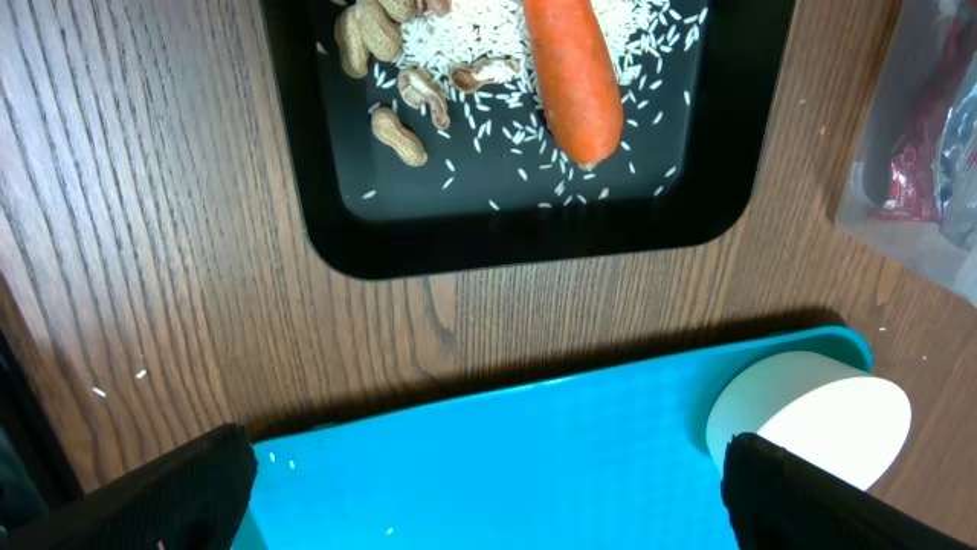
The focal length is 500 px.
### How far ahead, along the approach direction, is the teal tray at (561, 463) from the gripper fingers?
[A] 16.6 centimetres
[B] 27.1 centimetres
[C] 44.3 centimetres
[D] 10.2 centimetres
[A] 16.6 centimetres

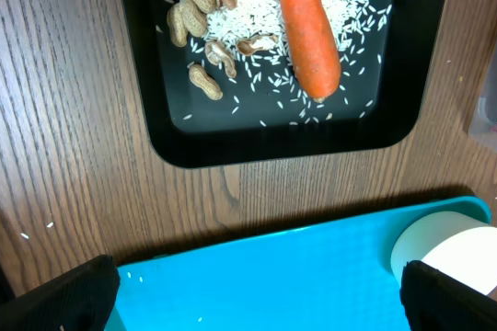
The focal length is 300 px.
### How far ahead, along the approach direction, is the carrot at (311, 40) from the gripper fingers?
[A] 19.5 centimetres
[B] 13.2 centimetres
[B] 13.2 centimetres

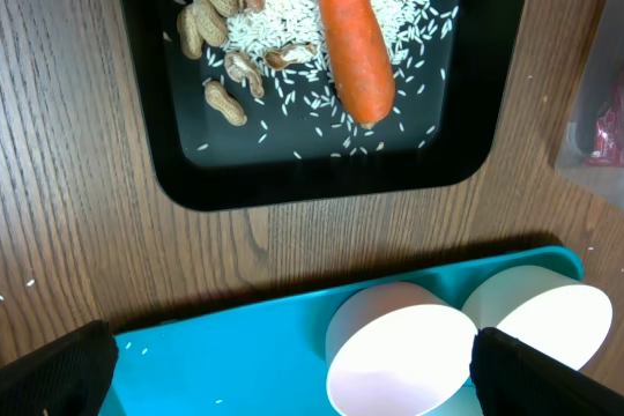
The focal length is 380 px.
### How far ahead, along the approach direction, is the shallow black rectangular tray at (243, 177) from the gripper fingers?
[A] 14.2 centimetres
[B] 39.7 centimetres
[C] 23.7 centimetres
[A] 14.2 centimetres

